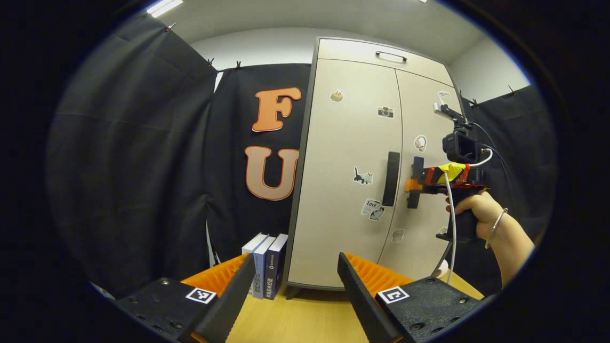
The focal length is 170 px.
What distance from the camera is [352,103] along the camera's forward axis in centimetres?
43.0

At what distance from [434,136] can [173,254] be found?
131.0cm

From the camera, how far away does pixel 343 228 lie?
42.9 centimetres

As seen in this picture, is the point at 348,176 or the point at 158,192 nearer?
the point at 348,176

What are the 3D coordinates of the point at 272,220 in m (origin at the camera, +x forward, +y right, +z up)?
(0.914, -0.180, -0.315)

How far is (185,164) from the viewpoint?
2.493 ft

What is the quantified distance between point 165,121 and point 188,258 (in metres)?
0.904

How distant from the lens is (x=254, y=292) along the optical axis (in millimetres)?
498

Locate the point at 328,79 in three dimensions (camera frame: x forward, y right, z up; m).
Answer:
(0.440, 0.074, 0.311)

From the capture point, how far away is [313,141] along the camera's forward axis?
44.1cm

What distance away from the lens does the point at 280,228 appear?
2.983ft

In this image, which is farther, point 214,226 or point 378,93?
point 214,226

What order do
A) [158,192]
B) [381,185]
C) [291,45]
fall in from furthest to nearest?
[291,45]
[158,192]
[381,185]

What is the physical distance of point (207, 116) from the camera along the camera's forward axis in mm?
875

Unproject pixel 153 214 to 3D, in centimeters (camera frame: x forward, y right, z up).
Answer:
(53.8, -70.2, -22.7)

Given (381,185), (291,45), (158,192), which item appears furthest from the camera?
(291,45)

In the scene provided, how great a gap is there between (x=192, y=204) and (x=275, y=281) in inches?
26.51

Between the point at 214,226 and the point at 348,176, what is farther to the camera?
the point at 214,226

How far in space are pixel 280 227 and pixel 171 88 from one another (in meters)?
1.037

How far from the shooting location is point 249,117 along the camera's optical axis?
0.915m

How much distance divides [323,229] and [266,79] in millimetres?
996

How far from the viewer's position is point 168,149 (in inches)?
24.51

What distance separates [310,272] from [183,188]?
2.578ft
